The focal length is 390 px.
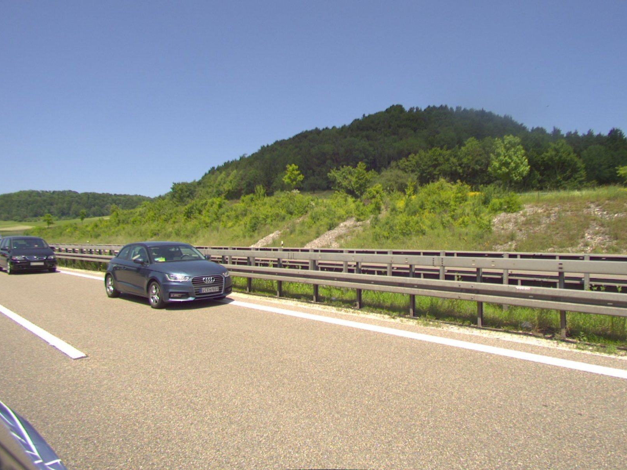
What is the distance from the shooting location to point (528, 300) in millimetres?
5796

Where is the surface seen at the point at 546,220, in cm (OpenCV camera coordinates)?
(1829, -110, 2985)

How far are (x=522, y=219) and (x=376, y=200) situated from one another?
18.3m

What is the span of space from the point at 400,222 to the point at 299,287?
26.1 metres

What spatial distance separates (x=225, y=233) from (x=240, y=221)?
3.09 meters

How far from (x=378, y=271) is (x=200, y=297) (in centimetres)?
423

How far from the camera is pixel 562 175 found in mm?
70744

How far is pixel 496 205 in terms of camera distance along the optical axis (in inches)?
1319

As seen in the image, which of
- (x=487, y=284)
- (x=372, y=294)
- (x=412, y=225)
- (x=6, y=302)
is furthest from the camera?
(x=412, y=225)

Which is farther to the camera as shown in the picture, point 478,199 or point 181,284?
point 478,199

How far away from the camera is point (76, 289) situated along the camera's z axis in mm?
12316

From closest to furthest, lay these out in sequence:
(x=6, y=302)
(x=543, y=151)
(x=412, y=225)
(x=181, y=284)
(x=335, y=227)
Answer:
1. (x=181, y=284)
2. (x=6, y=302)
3. (x=412, y=225)
4. (x=335, y=227)
5. (x=543, y=151)

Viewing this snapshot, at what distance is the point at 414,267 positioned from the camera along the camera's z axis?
7.55 m

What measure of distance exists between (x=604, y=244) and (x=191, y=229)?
51.9 m

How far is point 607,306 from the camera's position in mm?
5123

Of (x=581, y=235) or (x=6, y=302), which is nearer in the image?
(x=6, y=302)

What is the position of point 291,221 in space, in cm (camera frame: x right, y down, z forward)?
(-292, -171, 5237)

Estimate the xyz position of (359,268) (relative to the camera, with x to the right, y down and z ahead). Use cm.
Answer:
(102, 71, 854)

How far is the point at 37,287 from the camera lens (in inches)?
516

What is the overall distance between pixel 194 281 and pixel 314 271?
3.44 m

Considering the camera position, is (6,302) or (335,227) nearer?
(6,302)

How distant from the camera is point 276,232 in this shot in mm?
50287

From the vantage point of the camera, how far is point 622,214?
27099 millimetres
